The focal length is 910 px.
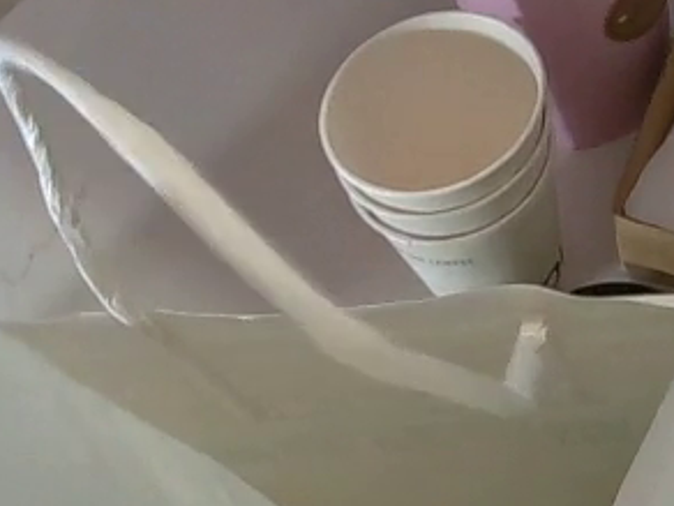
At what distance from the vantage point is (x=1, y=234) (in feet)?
1.947

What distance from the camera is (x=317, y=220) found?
20.13 inches

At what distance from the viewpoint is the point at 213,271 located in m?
0.519

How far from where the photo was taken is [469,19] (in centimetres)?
35.4

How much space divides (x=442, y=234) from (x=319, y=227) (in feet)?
0.570

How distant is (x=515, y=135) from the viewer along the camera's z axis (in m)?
0.324

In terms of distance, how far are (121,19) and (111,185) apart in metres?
0.152

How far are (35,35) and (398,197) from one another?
0.462 meters

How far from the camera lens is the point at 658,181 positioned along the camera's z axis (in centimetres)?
41.7

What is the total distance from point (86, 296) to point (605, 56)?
322mm

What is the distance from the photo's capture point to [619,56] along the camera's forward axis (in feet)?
1.371

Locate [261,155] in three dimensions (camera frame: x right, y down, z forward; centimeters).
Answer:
(-4.4, -5.9, 55.0)

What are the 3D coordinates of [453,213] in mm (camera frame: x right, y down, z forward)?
(43, -14, 328)

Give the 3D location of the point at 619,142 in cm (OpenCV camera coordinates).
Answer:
(14.9, -5.8, 46.6)

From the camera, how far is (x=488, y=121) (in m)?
0.333

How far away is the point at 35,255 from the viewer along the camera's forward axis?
0.573m
